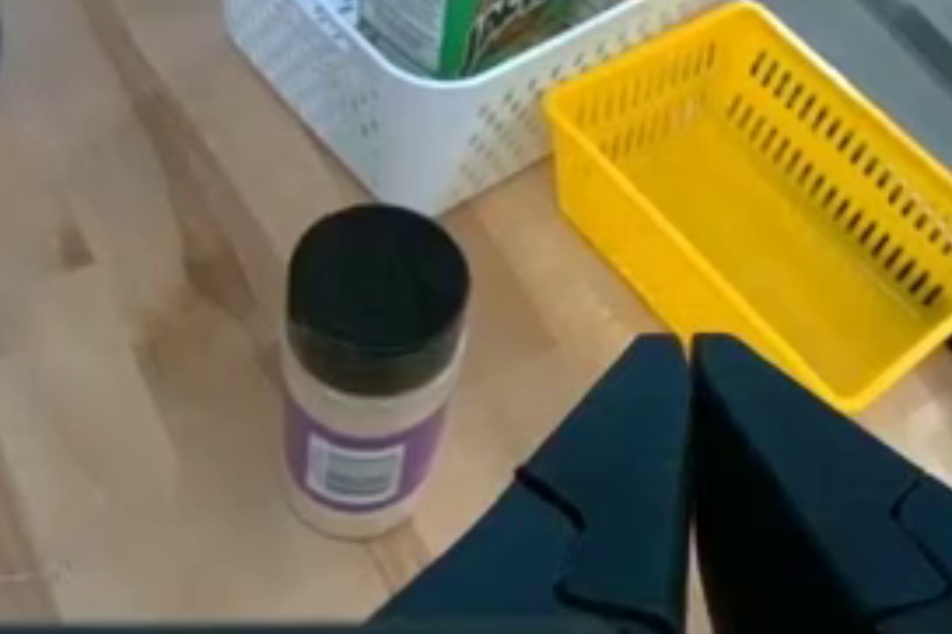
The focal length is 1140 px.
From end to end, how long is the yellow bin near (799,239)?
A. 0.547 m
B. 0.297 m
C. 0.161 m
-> C
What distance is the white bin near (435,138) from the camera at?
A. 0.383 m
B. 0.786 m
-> A
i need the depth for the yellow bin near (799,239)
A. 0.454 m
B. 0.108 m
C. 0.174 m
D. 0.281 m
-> A
